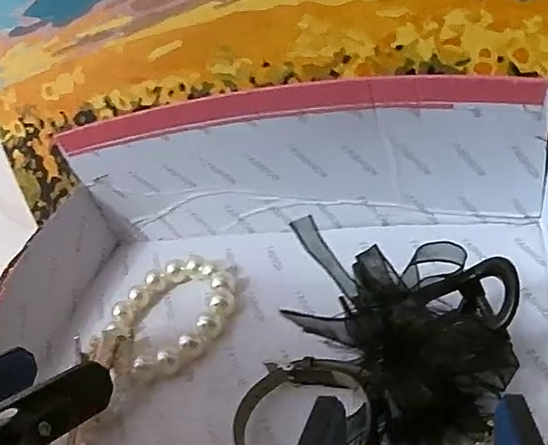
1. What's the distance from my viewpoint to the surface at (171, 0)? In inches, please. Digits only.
9.5
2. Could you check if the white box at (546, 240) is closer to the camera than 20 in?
Yes.
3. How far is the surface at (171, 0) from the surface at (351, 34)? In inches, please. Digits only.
3.8
